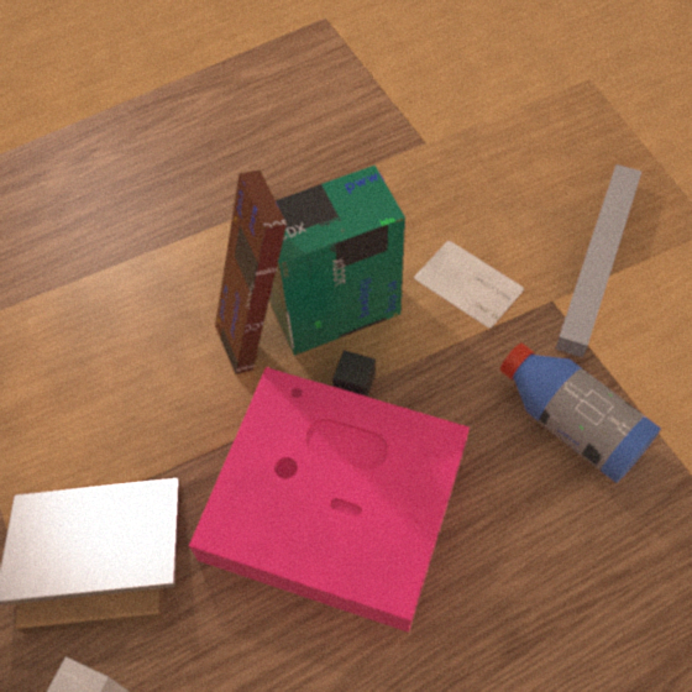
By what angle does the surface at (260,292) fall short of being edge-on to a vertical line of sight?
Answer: 0 degrees
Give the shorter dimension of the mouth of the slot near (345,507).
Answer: 1 cm
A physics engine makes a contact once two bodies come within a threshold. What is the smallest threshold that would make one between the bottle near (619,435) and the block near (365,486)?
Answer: 5 cm
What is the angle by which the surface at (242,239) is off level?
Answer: 75 degrees
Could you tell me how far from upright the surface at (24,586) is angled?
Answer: 75 degrees
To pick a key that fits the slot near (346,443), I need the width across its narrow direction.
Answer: 3 cm
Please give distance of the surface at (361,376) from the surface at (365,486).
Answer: 10 cm
